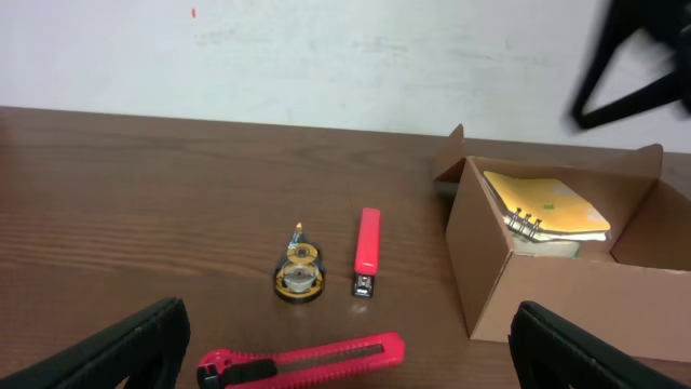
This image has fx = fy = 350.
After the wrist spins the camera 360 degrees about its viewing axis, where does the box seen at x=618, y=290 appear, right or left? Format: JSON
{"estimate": "right"}
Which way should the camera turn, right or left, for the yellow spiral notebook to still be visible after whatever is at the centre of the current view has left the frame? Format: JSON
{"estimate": "right"}
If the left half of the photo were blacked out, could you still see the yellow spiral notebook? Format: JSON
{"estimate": "yes"}
